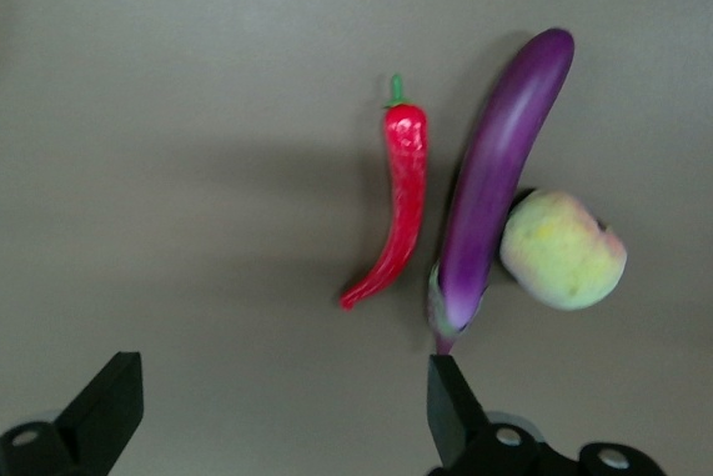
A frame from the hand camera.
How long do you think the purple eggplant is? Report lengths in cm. approximately 22.2cm
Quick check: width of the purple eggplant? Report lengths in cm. approximately 3.8cm
